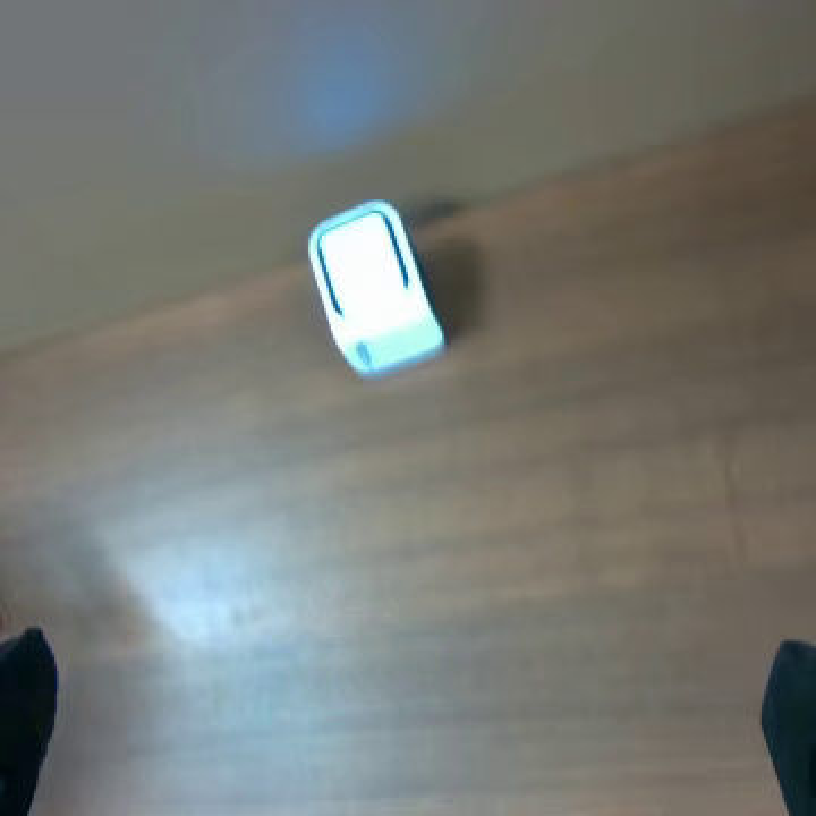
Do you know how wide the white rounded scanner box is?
Approximately 8.9 cm.

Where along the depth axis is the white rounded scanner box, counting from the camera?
It's roughly 64.9 cm from the lens.

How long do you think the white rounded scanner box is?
14.8 cm end to end.

